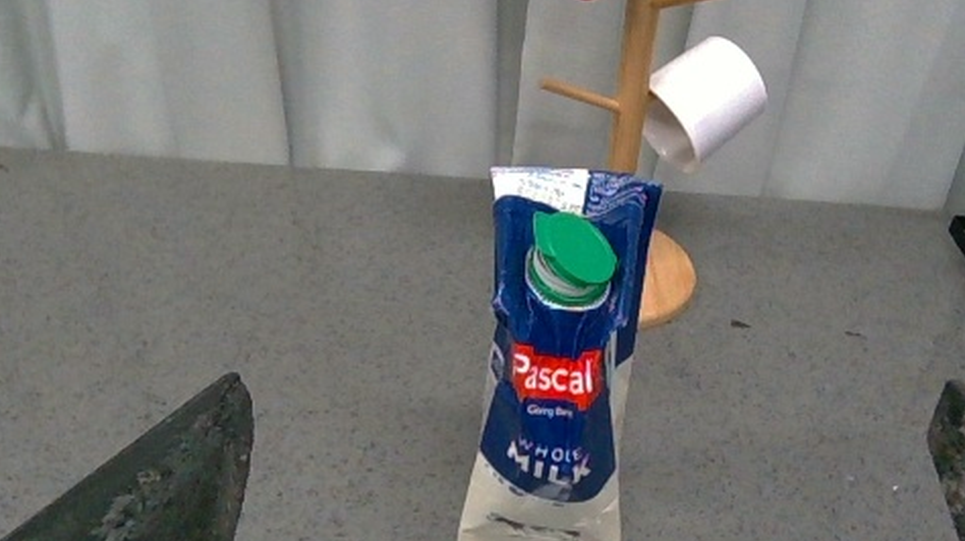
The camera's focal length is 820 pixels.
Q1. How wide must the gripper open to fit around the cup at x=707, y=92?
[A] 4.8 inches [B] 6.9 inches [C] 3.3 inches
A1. C

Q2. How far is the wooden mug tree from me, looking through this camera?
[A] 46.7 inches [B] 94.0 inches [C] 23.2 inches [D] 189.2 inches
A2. C

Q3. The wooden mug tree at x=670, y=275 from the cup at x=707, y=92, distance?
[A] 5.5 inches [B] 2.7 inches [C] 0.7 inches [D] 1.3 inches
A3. A

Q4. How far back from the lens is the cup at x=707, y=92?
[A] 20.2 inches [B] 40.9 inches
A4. A

